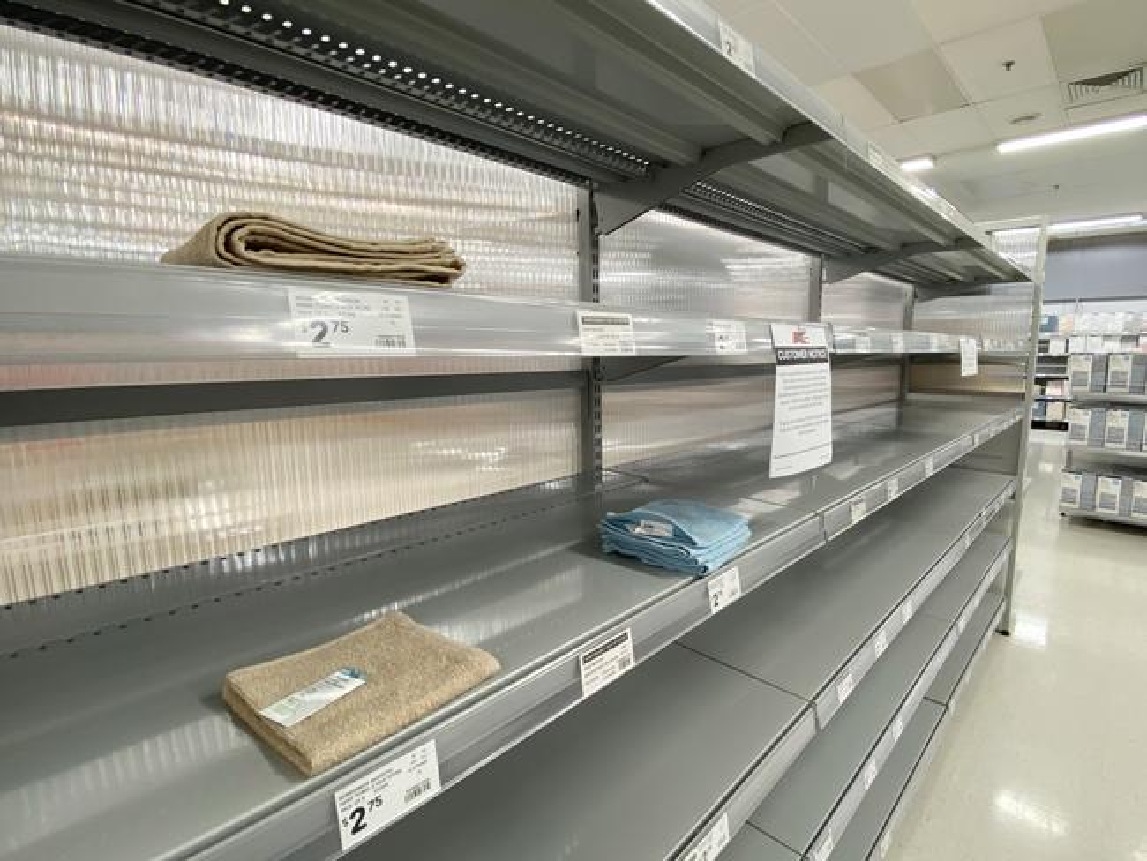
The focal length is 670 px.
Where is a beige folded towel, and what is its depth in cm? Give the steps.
Location: (314, 251)
Edge pixels: (159, 258), (463, 265)
Apparent span = sqrt((463 - 159)^2 + (265 - 258)^2) = 304 px
Actual span: about 31.7 cm
Distance = focal length * actual span / apparent span = 670 * 31.7 / 304 = 69.9 cm
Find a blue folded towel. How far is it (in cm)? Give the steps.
Location: (676, 535)
Edge pixels: (600, 531), (749, 537)
Apparent span = sqrt((749 - 600)^2 + (537 - 531)^2) = 149 px
Actual span: about 24.5 cm
Distance = focal length * actual span / apparent span = 670 * 24.5 / 149 = 110.2 cm
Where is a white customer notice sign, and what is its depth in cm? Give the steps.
Location: (802, 399)
Edge pixels: (800, 471), (802, 325)
Apparent span = sqrt((802 - 800)^2 + (471 - 325)^2) = 146 px
Actual span: about 28.1 cm
Distance = focal length * actual span / apparent span = 670 * 28.1 / 146 = 129.0 cm
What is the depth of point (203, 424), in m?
1.029
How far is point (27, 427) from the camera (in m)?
0.897
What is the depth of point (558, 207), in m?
1.457
